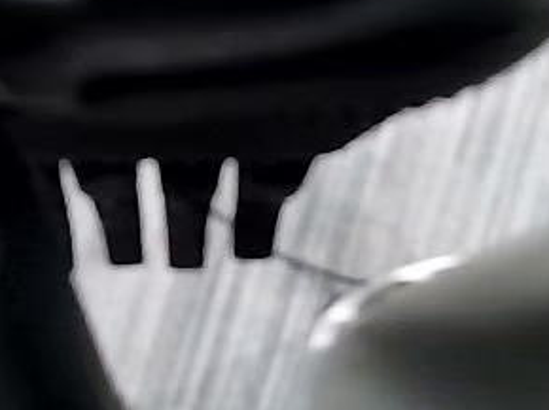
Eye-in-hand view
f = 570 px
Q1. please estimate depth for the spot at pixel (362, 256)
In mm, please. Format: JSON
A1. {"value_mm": 610}

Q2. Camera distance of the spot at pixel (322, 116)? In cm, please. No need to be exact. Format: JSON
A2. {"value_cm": 7}

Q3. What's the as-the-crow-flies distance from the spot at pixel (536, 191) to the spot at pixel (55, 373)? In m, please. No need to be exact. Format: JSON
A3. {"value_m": 0.65}

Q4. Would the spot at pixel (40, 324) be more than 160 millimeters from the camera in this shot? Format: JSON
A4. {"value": false}

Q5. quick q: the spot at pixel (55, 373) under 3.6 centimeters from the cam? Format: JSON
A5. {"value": false}

